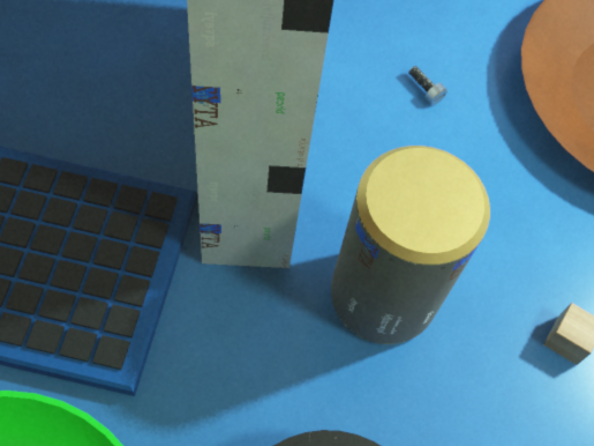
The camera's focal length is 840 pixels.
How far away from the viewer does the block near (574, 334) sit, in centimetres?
about 48.5 cm
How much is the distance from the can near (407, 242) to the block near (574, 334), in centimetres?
about 15.4 cm
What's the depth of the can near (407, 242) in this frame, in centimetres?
about 39.2 cm
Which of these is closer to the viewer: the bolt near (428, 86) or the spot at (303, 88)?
the spot at (303, 88)
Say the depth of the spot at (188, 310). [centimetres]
about 49.8 cm
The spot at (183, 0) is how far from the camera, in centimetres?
about 60.6 cm
